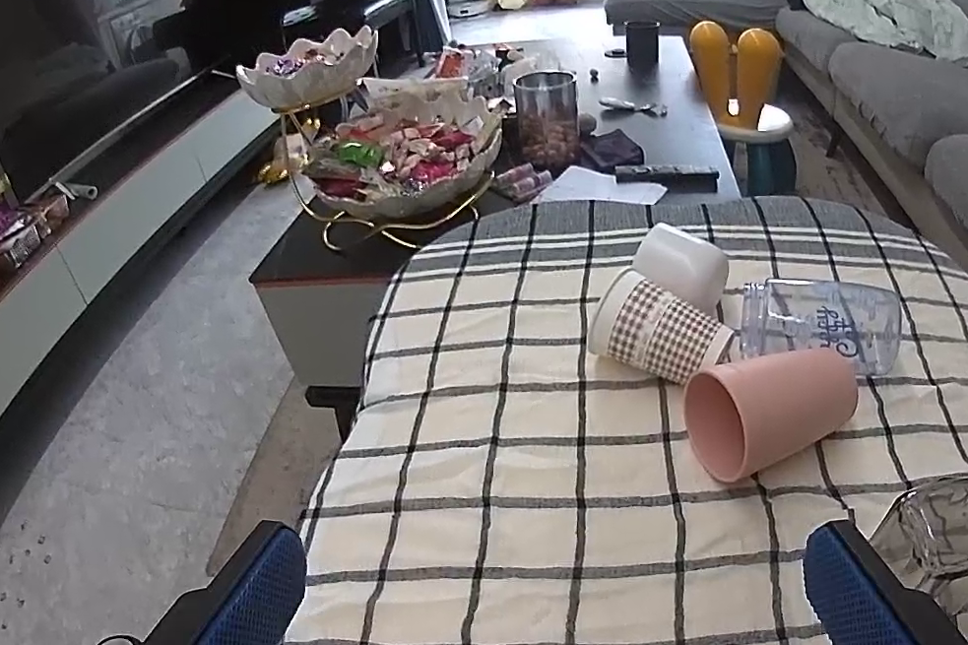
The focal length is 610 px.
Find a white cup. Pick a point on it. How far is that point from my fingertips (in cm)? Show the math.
Where the fingertips would meet: at (553, 512), depth ≈ 13.1 cm
White cup: at (678, 261), depth ≈ 46.6 cm
Ahead = object depth − fingertip depth = 46.6 − 13.1 = 33.5 cm
Right of the fingertips ≈ 9.8 cm
Down from the fingertips ≈ -10.8 cm
Distance = √(ahead² + right² + down²) = √(33.5² + 9.8² + (-10.8)²) = 36.5 cm
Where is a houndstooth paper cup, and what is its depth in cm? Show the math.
Position in the image: (646, 328)
Edges: (639, 368), (679, 299)
Apparent size = √((679 − 639)² + (368 − 299)²) = 80 px
True size ≈ 5.8 cm
Depth = focal length × true size ÷ apparent size = 610 × 5.8 ÷ 80 = 44.2 cm
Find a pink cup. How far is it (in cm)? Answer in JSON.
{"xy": [755, 413], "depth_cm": 33.8}
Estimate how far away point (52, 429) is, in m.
1.133
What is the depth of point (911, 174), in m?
1.184
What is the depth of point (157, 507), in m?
0.970
